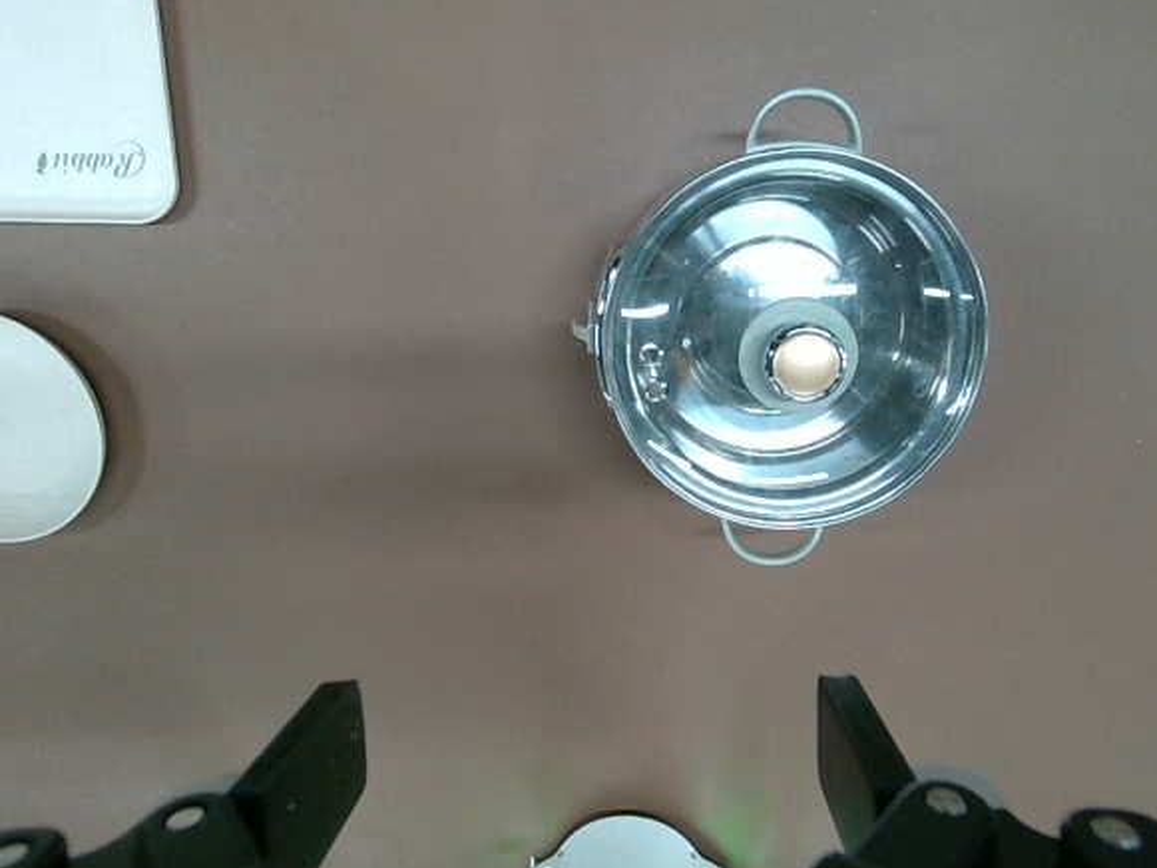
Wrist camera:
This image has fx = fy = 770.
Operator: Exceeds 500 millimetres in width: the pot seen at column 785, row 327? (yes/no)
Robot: no
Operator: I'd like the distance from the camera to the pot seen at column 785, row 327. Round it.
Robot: 44 centimetres
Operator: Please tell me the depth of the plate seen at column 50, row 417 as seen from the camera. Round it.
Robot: 64 centimetres
